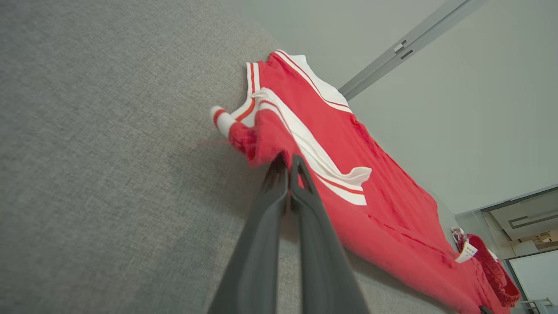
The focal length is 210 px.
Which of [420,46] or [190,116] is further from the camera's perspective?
[420,46]

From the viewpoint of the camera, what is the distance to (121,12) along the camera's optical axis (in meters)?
0.15

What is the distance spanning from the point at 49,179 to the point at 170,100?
0.08m

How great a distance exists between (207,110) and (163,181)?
0.06 meters

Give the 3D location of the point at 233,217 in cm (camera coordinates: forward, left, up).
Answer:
(13.5, 2.9, -4.3)

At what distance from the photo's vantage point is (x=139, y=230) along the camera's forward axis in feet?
0.33

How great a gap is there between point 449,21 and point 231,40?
2.010 ft

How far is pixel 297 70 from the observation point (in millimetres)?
280

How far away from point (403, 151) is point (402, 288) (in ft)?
2.45

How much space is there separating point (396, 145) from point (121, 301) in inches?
36.00

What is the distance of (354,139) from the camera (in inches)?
11.78

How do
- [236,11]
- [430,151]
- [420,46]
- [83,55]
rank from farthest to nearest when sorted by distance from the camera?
[430,151]
[420,46]
[236,11]
[83,55]

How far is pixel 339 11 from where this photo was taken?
1.780 ft

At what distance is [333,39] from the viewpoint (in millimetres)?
589

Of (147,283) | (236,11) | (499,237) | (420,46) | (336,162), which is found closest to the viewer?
(147,283)

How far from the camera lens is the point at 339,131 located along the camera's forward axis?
0.908ft

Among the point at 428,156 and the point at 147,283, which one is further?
the point at 428,156

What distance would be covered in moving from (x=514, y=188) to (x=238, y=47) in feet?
4.24

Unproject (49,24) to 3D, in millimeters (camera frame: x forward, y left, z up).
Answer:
(115, 135, 74)

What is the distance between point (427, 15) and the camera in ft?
1.72

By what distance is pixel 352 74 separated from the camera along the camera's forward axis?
0.65 meters

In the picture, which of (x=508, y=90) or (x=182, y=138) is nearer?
(x=182, y=138)

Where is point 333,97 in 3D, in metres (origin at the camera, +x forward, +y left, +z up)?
(0.324, -0.082, 0.079)
